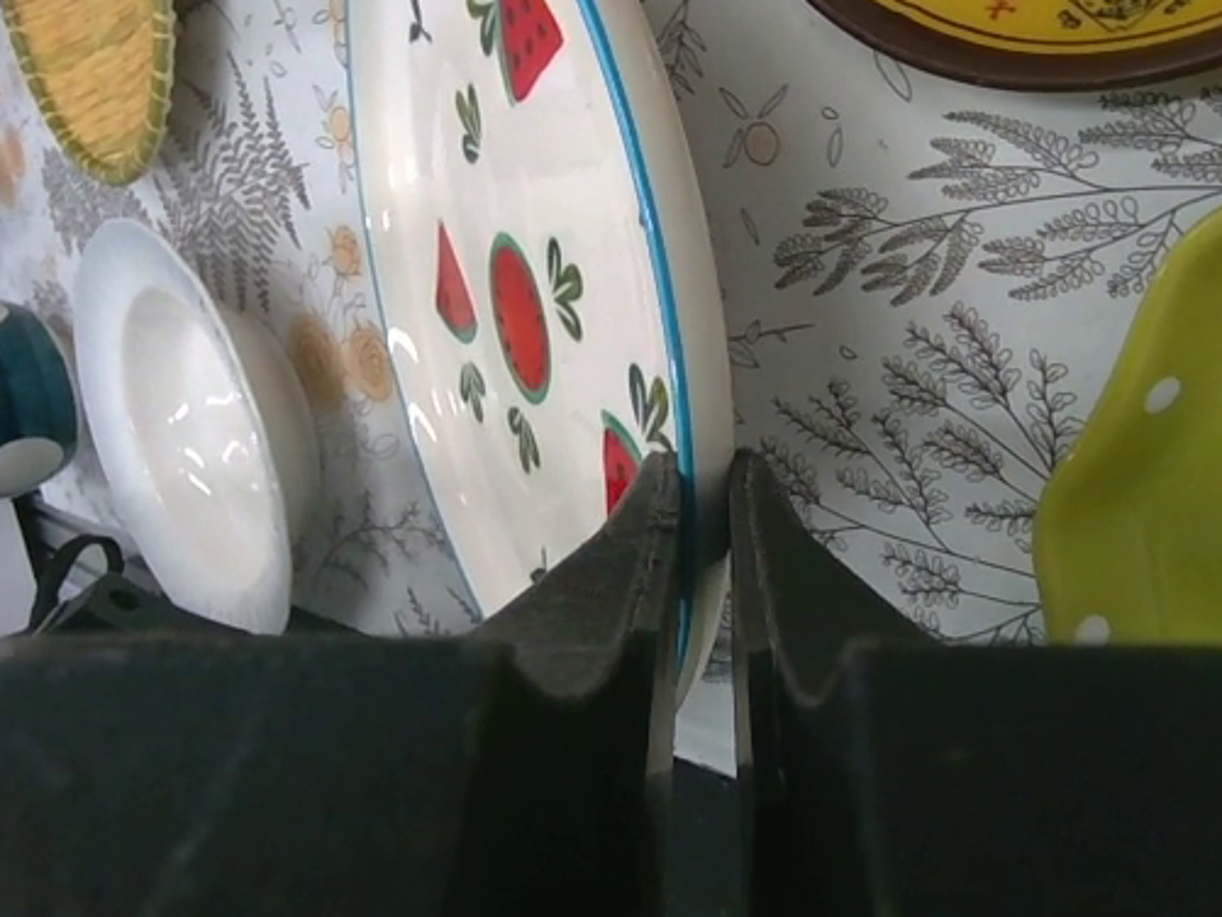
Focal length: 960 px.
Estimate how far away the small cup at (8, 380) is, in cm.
52.7
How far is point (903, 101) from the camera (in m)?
0.184
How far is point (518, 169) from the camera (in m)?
0.215
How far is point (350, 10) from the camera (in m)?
0.256
